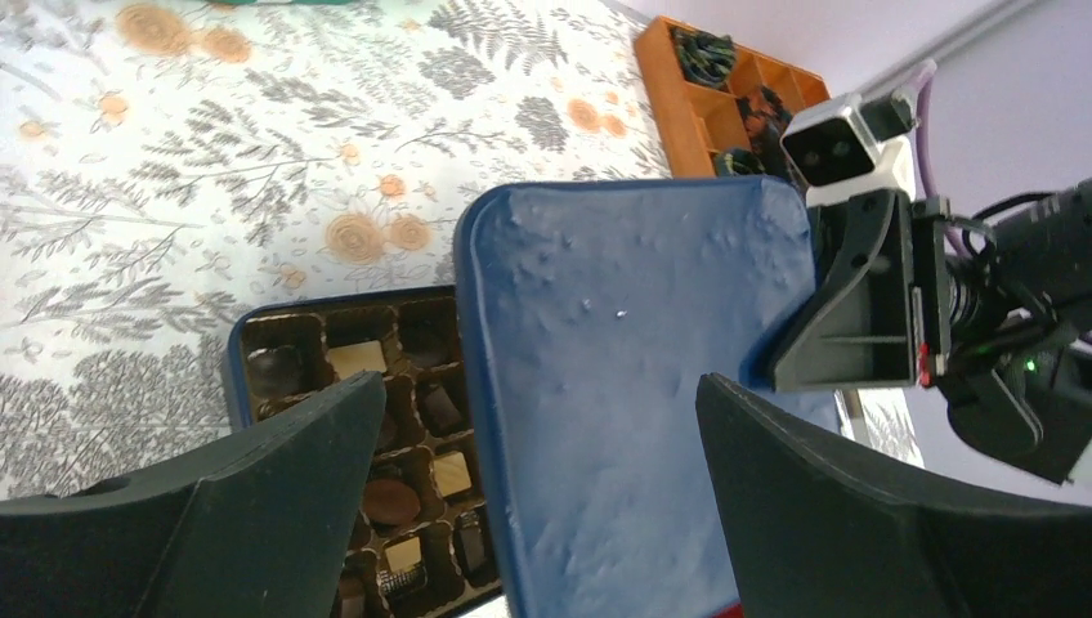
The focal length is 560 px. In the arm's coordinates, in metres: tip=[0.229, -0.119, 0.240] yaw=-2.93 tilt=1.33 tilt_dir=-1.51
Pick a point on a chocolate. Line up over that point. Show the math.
Chocolate: pixel (392, 502)
Spot straight below the gripper: (342, 478)
Gap right in the picture ~ 0.025 m
Gap up in the picture ~ -0.014 m
Picture right, in the arm's axes = (cos(yaw), sin(yaw)) = (cos(-2.93), sin(-2.93)) = (-0.978, -0.210)
Picture up, in the arm's axes = (-sin(yaw), cos(yaw)) = (0.210, -0.978)
Move = gap right * picture right + gap up * picture up = 0.025 * (-0.978, -0.210) + (-0.014) * (0.210, -0.978) = (-0.027, 0.008) m
Goal = tip + move = (0.229, -0.119) + (-0.027, 0.008) = (0.202, -0.111) m
Length of the move = sqrt((-0.027)**2 + 0.008**2) = 0.028 m
Already lined up (within 0.02 m)? 0.028 >= 0.02, so no
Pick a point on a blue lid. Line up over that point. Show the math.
Blue lid: pixel (631, 282)
Spot straight below the gripper: (342, 478)
Gap right in the picture ~ 0.055 m
Gap up in the picture ~ 0.058 m
Picture right, in the arm's axes = (cos(yaw), sin(yaw)) = (cos(-2.93), sin(-2.93)) = (-0.978, -0.210)
Picture up, in the arm's axes = (-sin(yaw), cos(yaw)) = (0.210, -0.978)
Move = gap right * picture right + gap up * picture up = 0.055 * (-0.978, -0.210) + 0.058 * (0.210, -0.978) = (-0.042, -0.068) m
Goal = tip + move = (0.229, -0.119) + (-0.042, -0.068) = (0.187, -0.187) m
Length of the move = sqrt((-0.042)**2 + (-0.068)**2) = 0.080 m
Already lined up (within 0.02 m)? 0.080 >= 0.02, so no
